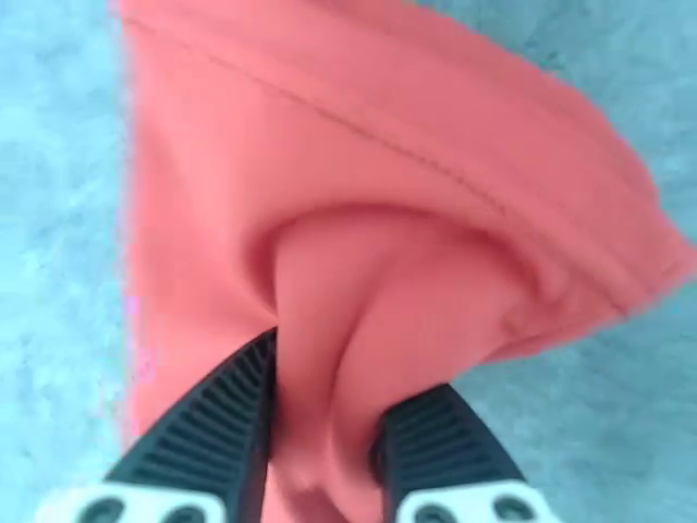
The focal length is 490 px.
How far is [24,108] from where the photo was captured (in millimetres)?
164

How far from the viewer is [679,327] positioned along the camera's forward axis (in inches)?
6.73

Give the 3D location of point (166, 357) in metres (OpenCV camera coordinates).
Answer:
(-0.069, 0.034, 0.175)

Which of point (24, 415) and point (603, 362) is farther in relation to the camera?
point (24, 415)

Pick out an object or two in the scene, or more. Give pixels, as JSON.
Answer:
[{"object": "red shirt", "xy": [381, 207]}]

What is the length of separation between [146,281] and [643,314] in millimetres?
172

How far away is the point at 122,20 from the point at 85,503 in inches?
5.55

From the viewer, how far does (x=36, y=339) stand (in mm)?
192

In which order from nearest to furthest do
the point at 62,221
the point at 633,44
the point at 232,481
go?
the point at 232,481 → the point at 633,44 → the point at 62,221

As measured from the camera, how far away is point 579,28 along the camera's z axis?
14.4 cm

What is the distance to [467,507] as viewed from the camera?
0.243 feet

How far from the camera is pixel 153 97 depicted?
5.89 inches

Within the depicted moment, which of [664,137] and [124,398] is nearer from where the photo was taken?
[664,137]

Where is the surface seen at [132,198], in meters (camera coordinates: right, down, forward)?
(-0.077, -0.021, 0.167)

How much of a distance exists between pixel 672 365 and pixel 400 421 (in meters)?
0.130

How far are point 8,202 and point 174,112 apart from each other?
0.078 metres

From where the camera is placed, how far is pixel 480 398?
0.185 metres

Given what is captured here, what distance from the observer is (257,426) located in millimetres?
95
